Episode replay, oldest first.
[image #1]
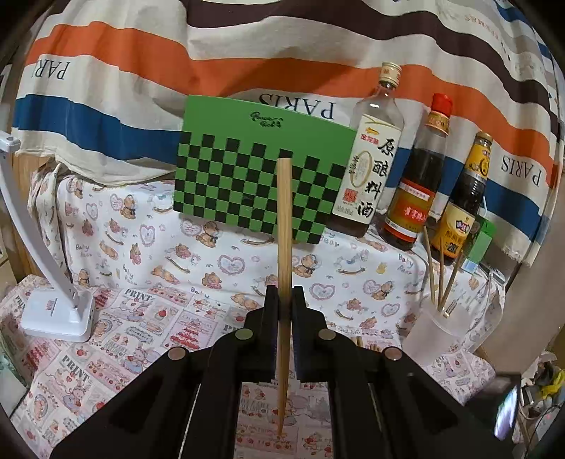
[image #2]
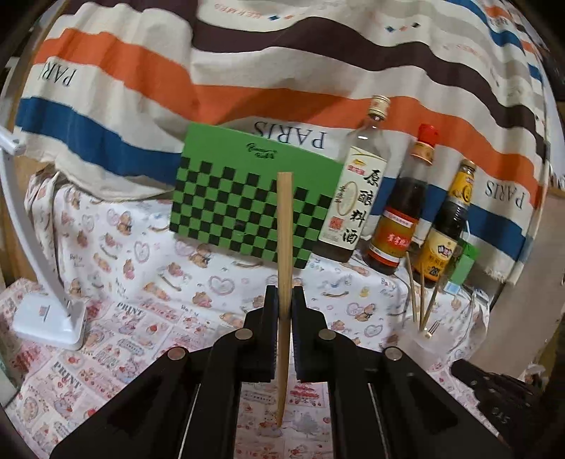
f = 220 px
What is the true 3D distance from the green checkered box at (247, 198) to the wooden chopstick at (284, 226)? around 5.4in
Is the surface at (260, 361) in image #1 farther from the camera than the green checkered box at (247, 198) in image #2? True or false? false
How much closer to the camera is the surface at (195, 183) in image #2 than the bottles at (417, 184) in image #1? 1.6in
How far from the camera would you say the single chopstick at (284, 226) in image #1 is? around 4.0in
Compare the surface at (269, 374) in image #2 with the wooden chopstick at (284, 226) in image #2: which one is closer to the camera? the surface at (269, 374) in image #2
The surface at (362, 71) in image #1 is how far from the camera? around 10.5in
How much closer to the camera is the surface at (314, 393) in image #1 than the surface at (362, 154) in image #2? 2.1in
